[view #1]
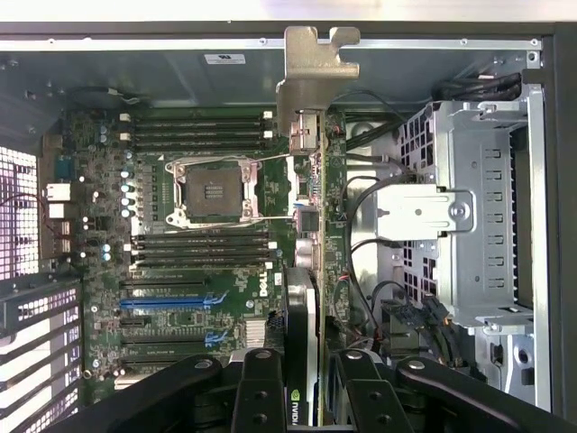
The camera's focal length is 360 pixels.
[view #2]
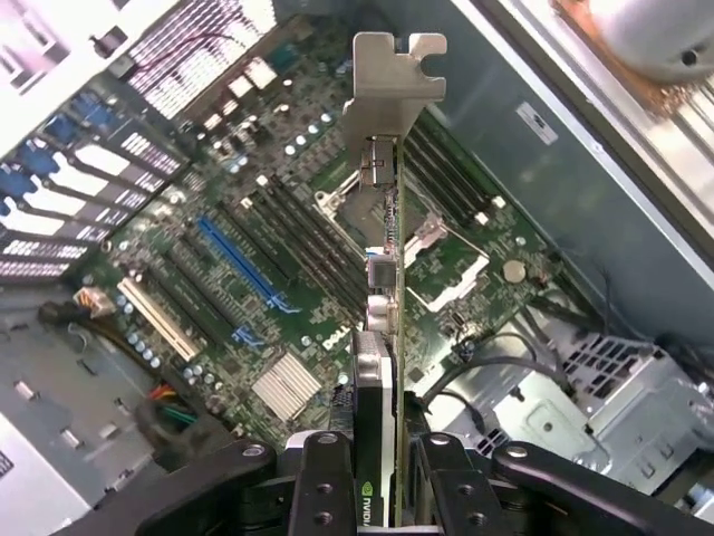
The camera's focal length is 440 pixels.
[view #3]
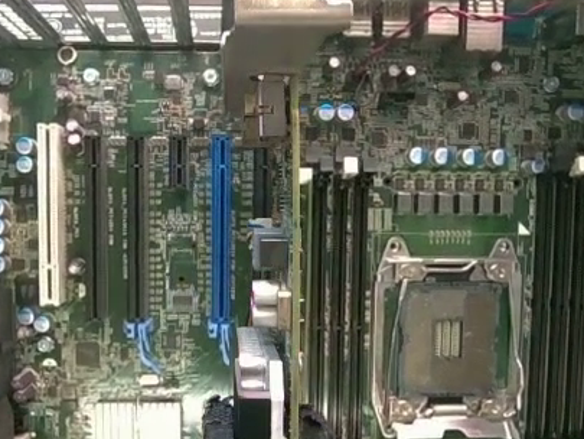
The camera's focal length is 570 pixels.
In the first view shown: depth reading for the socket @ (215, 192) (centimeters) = 37.9
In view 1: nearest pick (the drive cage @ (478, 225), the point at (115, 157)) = drive cage @ (478, 225)
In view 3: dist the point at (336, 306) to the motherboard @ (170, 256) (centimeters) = 8.6
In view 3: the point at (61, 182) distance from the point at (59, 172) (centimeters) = 0.5
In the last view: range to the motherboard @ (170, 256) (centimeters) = 27.8
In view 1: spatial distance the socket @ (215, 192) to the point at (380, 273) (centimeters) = 20.3
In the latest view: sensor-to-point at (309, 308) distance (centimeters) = 28.5
